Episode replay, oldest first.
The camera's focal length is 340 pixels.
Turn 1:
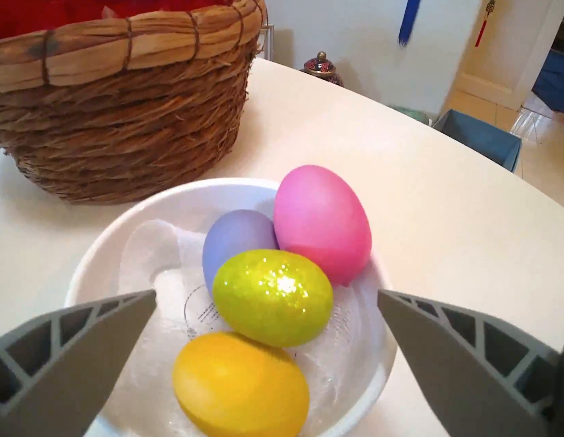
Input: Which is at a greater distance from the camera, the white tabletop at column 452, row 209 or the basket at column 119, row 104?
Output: The white tabletop
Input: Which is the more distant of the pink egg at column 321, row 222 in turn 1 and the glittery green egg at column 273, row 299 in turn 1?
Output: The pink egg
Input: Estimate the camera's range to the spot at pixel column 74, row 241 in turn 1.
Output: 212 millimeters
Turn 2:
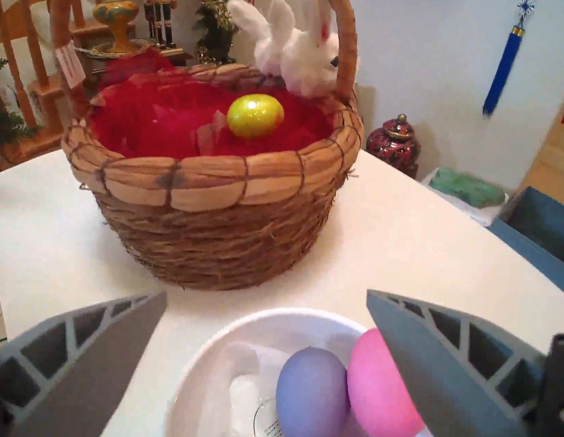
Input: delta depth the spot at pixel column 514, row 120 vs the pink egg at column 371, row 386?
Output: 1012 millimeters
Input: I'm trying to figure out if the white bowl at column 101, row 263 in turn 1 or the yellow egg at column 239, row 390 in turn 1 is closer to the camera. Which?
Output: The yellow egg
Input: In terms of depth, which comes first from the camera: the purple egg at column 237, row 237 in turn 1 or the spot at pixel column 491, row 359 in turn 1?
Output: The spot at pixel column 491, row 359 in turn 1
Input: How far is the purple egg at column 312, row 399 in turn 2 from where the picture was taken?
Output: 167 millimeters
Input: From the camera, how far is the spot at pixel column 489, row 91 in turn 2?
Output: 1174 millimeters
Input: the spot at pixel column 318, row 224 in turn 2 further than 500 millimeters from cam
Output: Nope
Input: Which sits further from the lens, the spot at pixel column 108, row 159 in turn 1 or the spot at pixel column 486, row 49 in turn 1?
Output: The spot at pixel column 486, row 49 in turn 1
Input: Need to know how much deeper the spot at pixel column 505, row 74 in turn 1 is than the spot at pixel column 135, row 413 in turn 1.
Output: 1991 millimeters
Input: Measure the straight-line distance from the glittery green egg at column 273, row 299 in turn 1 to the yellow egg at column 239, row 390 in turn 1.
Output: 34 millimeters
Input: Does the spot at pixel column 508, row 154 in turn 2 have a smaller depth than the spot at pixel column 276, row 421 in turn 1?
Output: Nope
